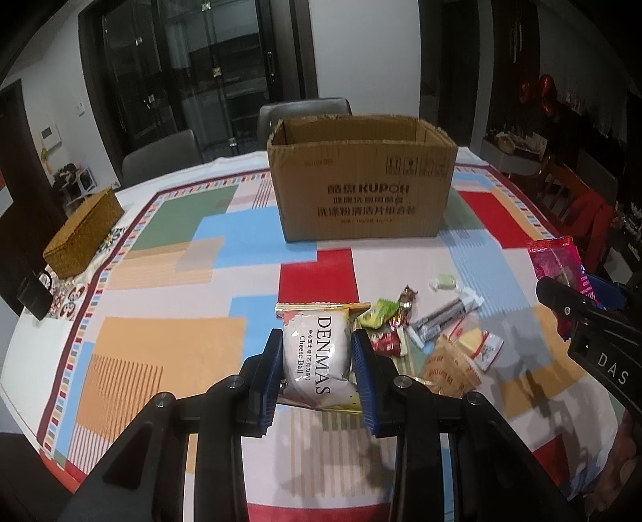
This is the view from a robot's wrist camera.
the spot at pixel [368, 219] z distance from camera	12.6 inches
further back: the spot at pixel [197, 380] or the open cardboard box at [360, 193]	the open cardboard box at [360, 193]
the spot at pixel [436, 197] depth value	11.3 inches
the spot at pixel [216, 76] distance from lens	40.5 inches
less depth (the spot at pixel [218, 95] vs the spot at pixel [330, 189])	the spot at pixel [330, 189]
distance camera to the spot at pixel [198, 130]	51.0 inches
